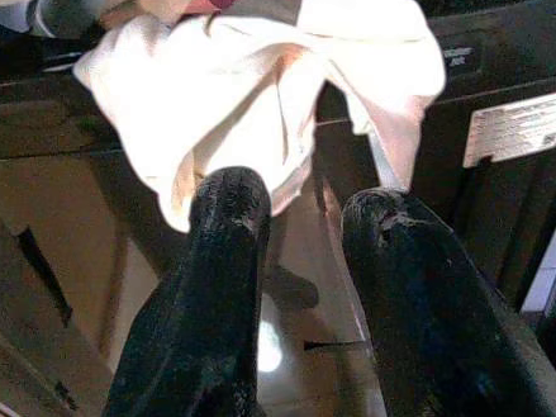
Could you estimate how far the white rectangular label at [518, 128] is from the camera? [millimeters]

The depth is 299 millimeters.

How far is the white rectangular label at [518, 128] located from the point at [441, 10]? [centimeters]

Roughly 8.9 centimeters.

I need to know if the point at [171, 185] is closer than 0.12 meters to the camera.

Nope.

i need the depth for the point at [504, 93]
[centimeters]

It's roughly 28.0 centimeters from the lens.

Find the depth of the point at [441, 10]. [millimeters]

The camera is 256 millimeters from the point at [441, 10].

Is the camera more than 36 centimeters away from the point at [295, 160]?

Nope.

